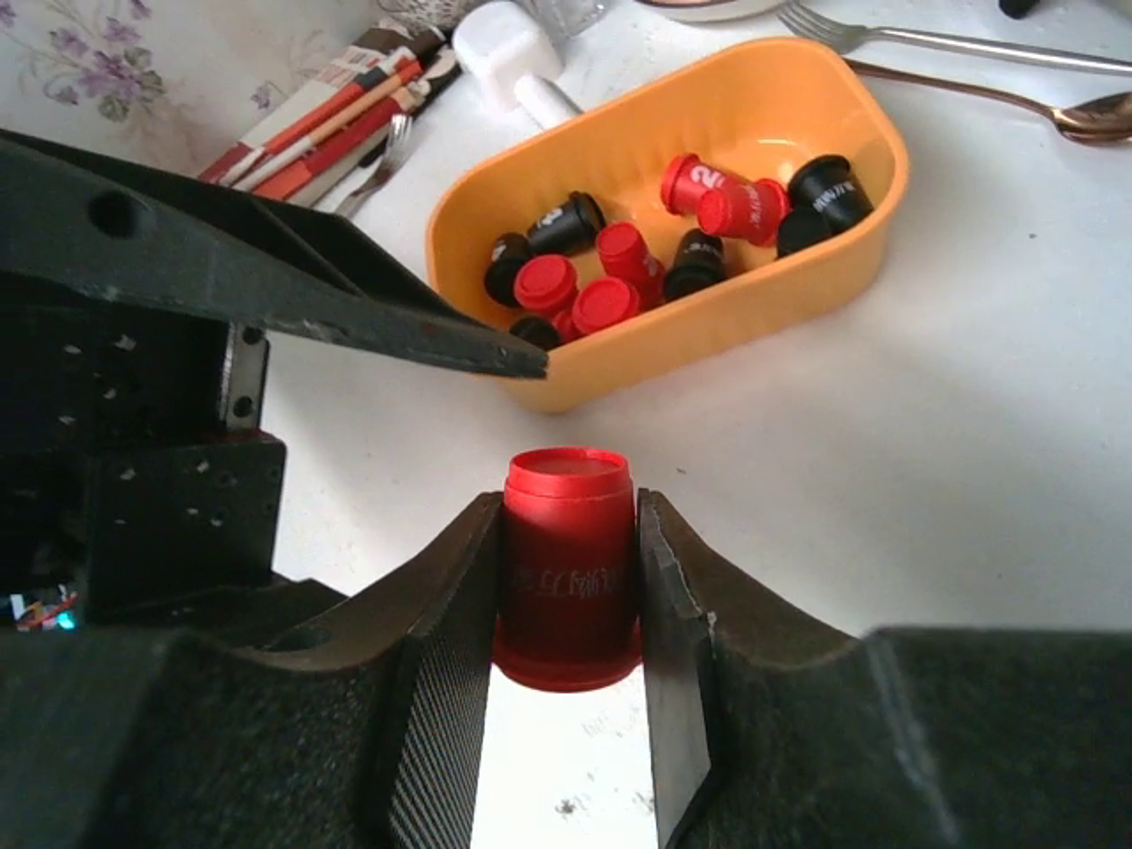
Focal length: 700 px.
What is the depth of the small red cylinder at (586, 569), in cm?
13.1
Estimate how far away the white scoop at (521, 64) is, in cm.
52.7
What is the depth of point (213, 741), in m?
0.040
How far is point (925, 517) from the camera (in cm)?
29.9
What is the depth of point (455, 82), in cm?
59.3
